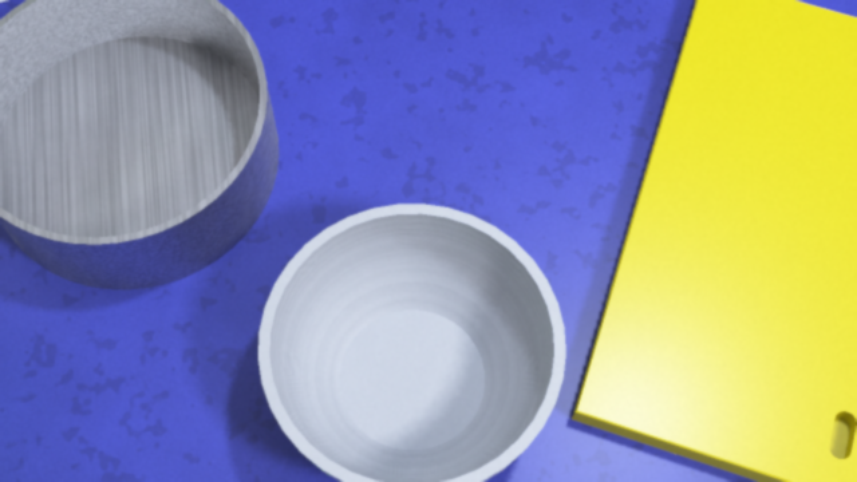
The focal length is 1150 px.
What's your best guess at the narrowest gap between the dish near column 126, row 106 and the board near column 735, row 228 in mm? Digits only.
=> 109
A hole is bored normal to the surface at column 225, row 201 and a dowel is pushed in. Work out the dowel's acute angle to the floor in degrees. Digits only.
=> 0
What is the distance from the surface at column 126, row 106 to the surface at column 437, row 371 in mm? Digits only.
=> 133
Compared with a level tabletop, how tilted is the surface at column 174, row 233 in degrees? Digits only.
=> 89
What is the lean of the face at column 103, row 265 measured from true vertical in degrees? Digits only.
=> 0
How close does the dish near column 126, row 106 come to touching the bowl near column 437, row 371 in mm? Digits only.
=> 29
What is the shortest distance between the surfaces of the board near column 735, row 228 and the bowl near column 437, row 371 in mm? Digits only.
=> 15
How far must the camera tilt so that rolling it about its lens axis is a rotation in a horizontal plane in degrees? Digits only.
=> 24
